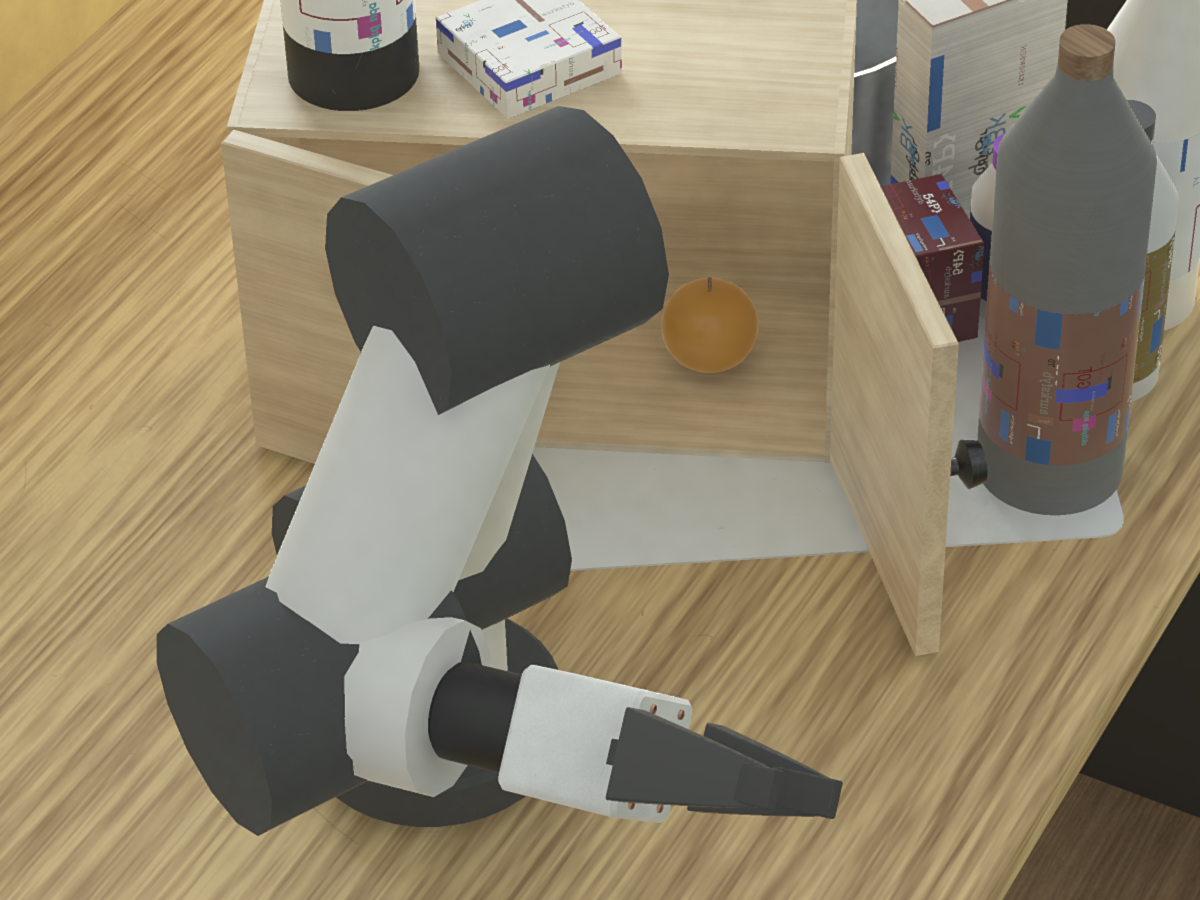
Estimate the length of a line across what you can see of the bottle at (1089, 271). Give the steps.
Physical size: about 8.6 cm
Opposite edges: (990, 261), (1144, 278)
Apparent size = sqrt((1144 - 990)^2 + (278 - 261)^2) = 155 px
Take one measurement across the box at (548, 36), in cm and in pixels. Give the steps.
Physical size: about 8.6 cm
Opposite edges: (459, 73), (598, 17)
Apparent size = sqrt((598 - 459)^2 + (73 - 17)^2) = 150 px
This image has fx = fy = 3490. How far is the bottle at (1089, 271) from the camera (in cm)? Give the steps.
Depth = focal length * physical size / apparent size = 3490 * 8.6 / 155 = 193.6 cm
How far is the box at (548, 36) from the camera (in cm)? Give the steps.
Depth = focal length * physical size / apparent size = 3490 * 8.6 / 150 = 200.1 cm
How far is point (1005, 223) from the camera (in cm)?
194.5
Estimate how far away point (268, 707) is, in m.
1.60
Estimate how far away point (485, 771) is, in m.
1.87
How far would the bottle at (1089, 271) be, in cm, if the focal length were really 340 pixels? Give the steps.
Depth = focal length * physical size / apparent size = 340 * 8.6 / 155 = 18.9 cm
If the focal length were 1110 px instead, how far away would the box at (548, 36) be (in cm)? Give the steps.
Depth = focal length * physical size / apparent size = 1110 * 8.6 / 150 = 63.6 cm
